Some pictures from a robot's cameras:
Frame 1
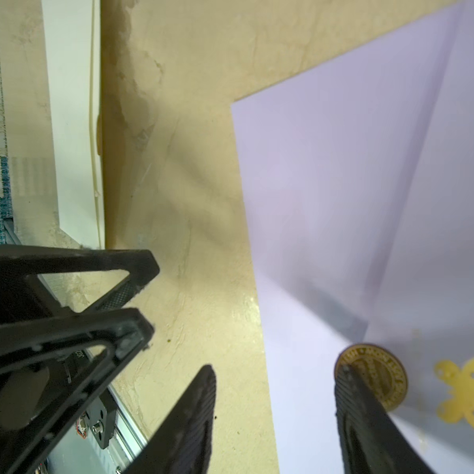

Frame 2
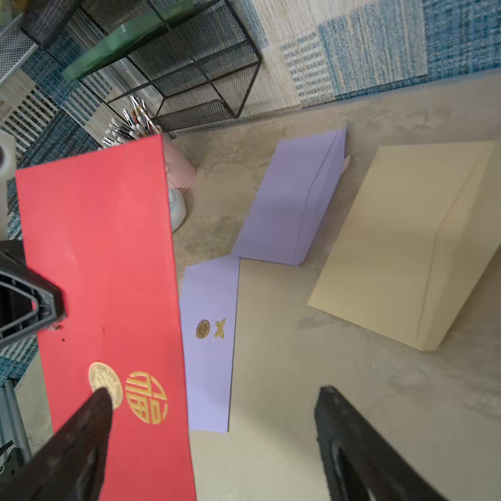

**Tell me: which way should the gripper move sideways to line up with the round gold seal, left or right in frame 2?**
left

